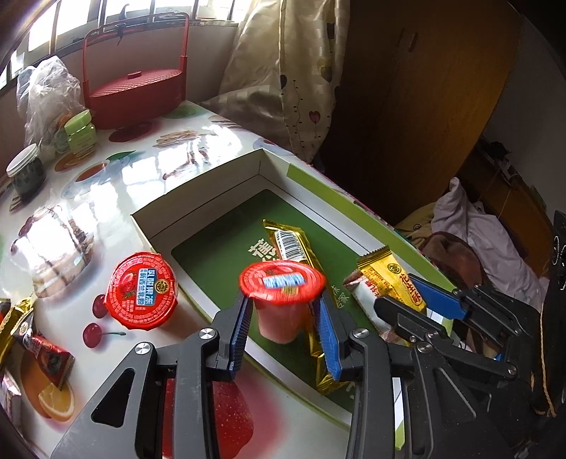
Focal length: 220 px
From the camera's point of view, which is nearer: the spot at pixel [252, 406] or the box at pixel [198, 207]? Answer in JSON.
Answer:
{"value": "spot at pixel [252, 406]"}
Need depth of the spot at pixel [252, 419] from the camera. In m, please. Answer in JSON.
Answer:
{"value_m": 0.100}
Compute the depth difference, the spot at pixel [380, 65] minus the spot at pixel [211, 135]. In m, please. Answer in JSON.
Answer:
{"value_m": 0.272}
